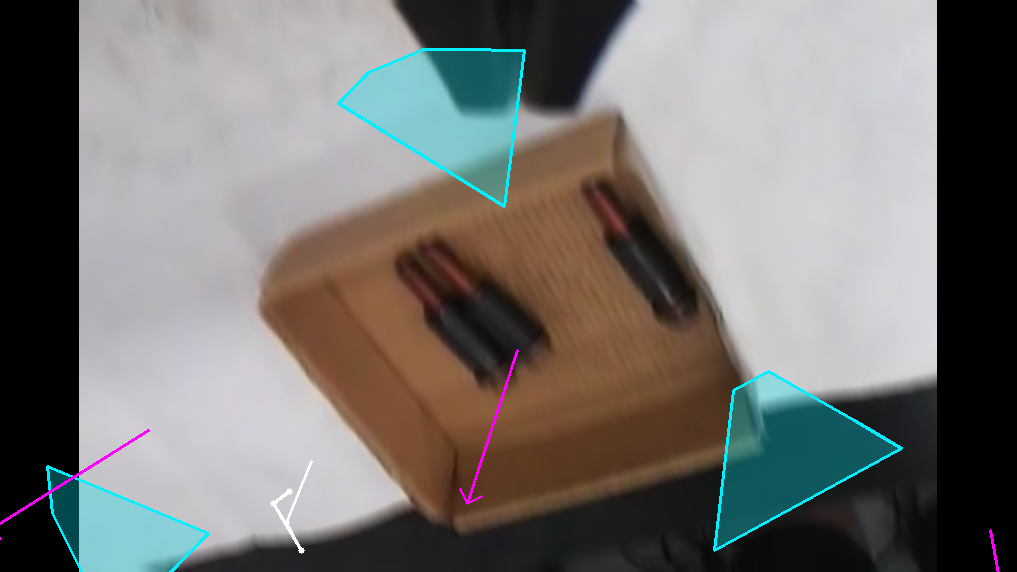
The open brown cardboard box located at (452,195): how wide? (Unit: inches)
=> 6 in
